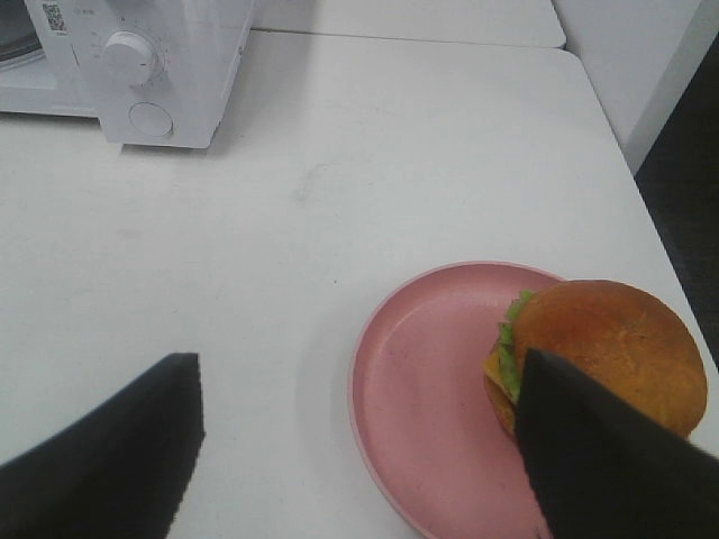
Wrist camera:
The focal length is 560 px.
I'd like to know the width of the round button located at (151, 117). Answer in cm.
~3.6 centimeters
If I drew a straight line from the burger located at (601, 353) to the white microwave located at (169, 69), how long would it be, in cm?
~37.7 centimeters
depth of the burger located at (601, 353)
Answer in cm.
~26.9 centimeters
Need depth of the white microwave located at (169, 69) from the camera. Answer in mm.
~451 millimeters
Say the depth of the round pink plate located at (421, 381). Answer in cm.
~37.6 centimeters
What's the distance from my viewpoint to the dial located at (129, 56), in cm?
~42.5 centimeters
